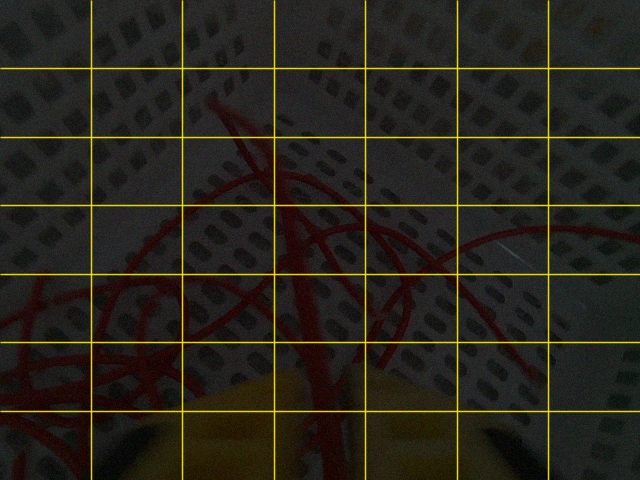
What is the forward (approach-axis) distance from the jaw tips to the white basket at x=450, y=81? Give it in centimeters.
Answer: 10.0 cm
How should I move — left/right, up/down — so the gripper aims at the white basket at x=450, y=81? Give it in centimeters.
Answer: right: 5.1 cm, then up: 6.1 cm
